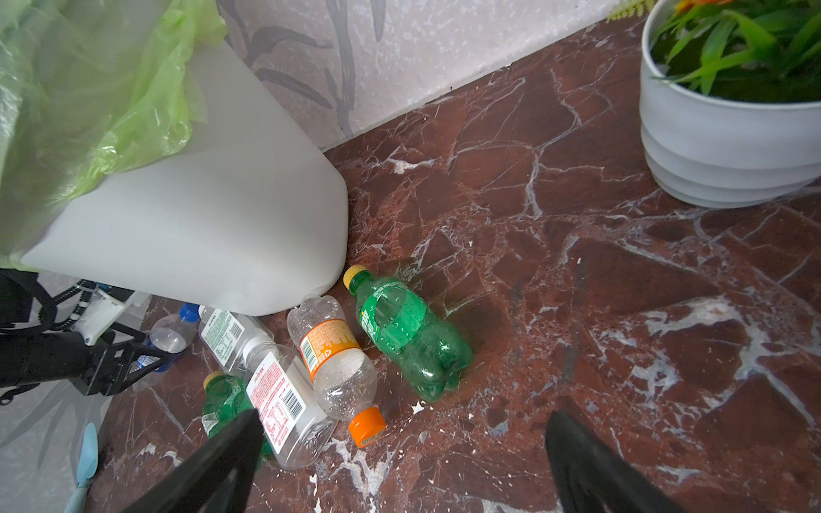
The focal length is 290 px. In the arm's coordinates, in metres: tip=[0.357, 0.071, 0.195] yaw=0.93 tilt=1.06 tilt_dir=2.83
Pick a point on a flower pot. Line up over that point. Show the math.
Flower pot: at (731, 154)
Where the gripper would land: (511, 425)
Offset right in the picture ≈ 0.161 m
Offset up in the picture ≈ 0.125 m
Picture right, in the arm's axes = (cos(yaw), sin(yaw)) = (cos(0.93), sin(0.93)) = (0.598, 0.802)
Picture up, in the arm's axes = (-sin(yaw), cos(yaw)) = (-0.802, 0.598)
Move = offset right · picture right + offset up · picture up = 0.161 · (0.598, 0.802) + 0.125 · (-0.802, 0.598) = (-0.004, 0.204) m
New position = tip + move = (0.357, 0.071) + (-0.004, 0.204) = (0.353, 0.275) m
Distance to move = √((-0.004)² + 0.204²) = 0.204 m
Lined up to begin with (within 0.02 m)? 0.204 ≥ 0.02, so no
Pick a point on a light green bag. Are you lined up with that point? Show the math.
Light green bag: at (101, 100)
Where the gripper would land: (511, 425)
Offset right in the picture ≈ -0.149 m
Offset up in the picture ≈ 0.158 m
Picture right, in the arm's axes = (cos(yaw), sin(yaw)) = (cos(0.93), sin(0.93)) = (0.598, 0.802)
Picture up, in the arm's axes = (-sin(yaw), cos(yaw)) = (-0.802, 0.598)
Move = offset right · picture right + offset up · picture up = -0.149 · (0.598, 0.802) + 0.158 · (-0.802, 0.598) = (-0.216, -0.025) m
New position = tip + move = (0.357, 0.071) + (-0.216, -0.025) = (0.141, 0.046) m
Distance to move = √((-0.216)² + (-0.025)²) = 0.217 m
Lined up (within 0.02 m)? 0.217 ≥ 0.02, so no
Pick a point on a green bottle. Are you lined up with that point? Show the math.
Green bottle: at (226, 398)
Where the gripper would land: (511, 425)
Offset right in the picture ≈ -0.342 m
Offset up in the picture ≈ 0.034 m
Picture right, in the arm's axes = (cos(yaw), sin(yaw)) = (cos(0.93), sin(0.93)) = (0.598, 0.802)
Picture up, in the arm's axes = (-sin(yaw), cos(yaw)) = (-0.802, 0.598)
Move = offset right · picture right + offset up · picture up = -0.342 · (0.598, 0.802) + 0.034 · (-0.802, 0.598) = (-0.232, -0.254) m
New position = tip + move = (0.357, 0.071) + (-0.232, -0.254) = (0.125, -0.183) m
Distance to move = √((-0.232)² + (-0.254)²) = 0.344 m
Lined up (within 0.02 m)? 0.344 ≥ 0.02, so no
